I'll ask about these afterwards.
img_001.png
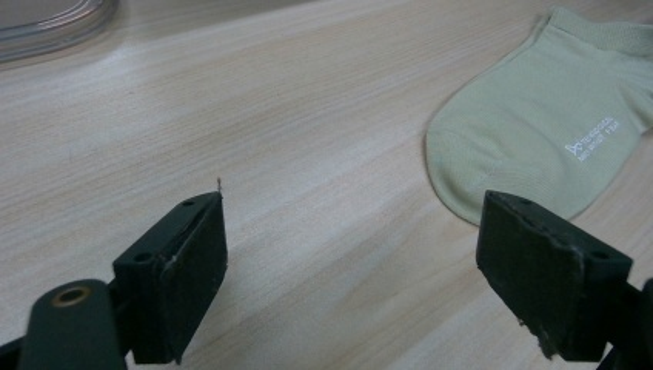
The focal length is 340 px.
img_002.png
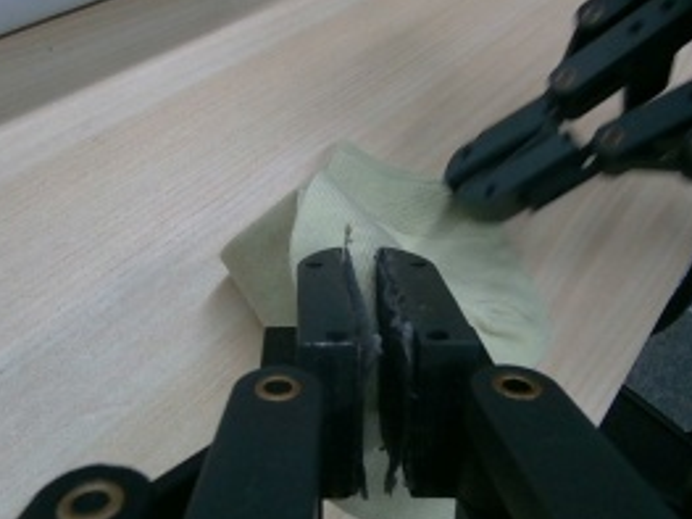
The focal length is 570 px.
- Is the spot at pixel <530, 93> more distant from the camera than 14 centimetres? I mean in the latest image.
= Yes.
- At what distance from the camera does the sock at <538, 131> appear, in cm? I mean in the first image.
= 17.1
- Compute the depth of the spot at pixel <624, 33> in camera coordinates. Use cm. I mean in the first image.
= 23.3
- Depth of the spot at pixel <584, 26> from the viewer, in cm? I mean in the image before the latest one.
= 22.9
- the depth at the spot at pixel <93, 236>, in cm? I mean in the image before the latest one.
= 10.9
